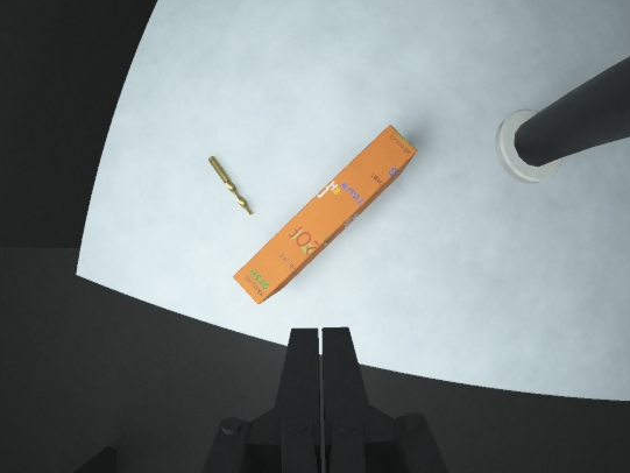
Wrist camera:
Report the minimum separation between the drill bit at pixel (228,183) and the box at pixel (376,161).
~5.3 cm.
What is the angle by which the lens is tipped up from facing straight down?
~5°.
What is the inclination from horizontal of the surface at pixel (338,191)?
~0°.
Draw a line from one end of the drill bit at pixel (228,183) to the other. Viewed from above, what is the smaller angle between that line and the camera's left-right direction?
~53°.
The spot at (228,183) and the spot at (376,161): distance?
~19.4 cm.
